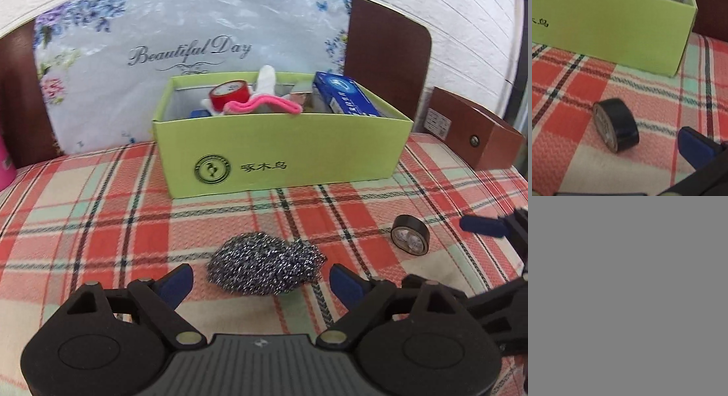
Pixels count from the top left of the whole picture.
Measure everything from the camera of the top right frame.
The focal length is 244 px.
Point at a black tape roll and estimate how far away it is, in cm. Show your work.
Position in the image: (616, 130)
Endpoints: (604, 99), (626, 149)
Apparent span = sqrt((626 - 604)^2 + (149 - 99)^2) = 55 px
Physical span: about 4.3 cm
Distance from the camera = focal length * physical span / apparent span = 244 * 4.3 / 55 = 19.1 cm
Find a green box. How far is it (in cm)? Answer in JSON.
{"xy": [582, 27], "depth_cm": 26.8}
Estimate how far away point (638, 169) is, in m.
0.174
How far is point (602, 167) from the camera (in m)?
0.173
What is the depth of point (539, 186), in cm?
15.1
